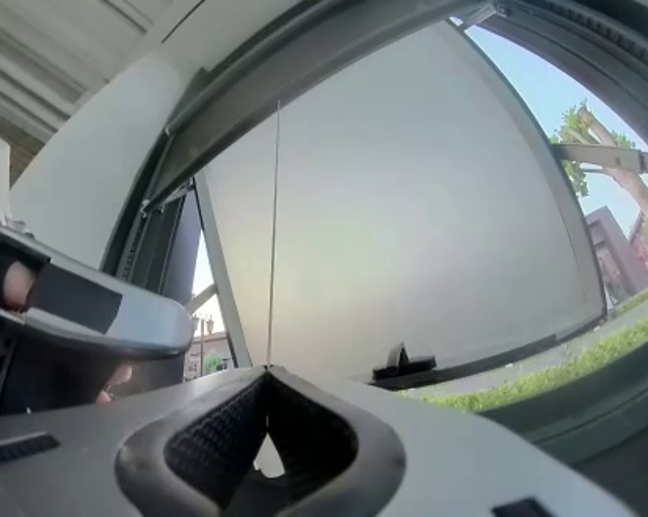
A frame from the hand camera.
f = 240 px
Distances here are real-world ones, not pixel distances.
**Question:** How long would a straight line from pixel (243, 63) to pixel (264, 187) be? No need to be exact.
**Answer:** Somewhere around 35cm.

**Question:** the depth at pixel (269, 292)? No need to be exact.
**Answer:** About 56cm from the camera.

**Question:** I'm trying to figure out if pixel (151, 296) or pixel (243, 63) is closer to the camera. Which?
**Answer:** Pixel (151, 296), by the look of it.

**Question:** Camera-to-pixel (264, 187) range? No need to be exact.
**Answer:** I'd say 59cm.

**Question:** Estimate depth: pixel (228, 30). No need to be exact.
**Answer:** About 85cm.

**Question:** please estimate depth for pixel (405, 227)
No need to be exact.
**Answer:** Estimated at 47cm.

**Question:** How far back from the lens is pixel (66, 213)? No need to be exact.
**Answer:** About 31cm from the camera.

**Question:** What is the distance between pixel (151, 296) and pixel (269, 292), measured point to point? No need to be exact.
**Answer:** Roughly 48cm.

